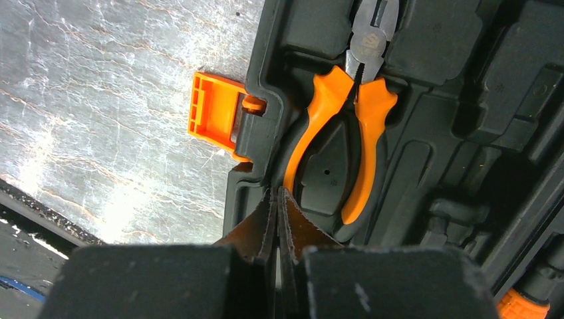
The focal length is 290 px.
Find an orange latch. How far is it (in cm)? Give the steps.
Location: (218, 93)
Edges: (214, 143), (232, 80)
Size in pixels = sqrt((232 - 214)^2 + (143 - 80)^2) = 66 px
Actual size ≈ 3.7 cm
Distance from the camera = focal length * actual size / size in pixels = 290 * 3.7 / 66 = 16.3 cm
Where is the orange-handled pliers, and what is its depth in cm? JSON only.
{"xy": [374, 22], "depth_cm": 12.0}
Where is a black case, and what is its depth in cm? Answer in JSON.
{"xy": [473, 72], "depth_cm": 13.0}
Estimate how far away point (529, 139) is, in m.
0.133
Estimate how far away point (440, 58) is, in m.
0.120
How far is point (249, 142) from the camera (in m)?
0.139
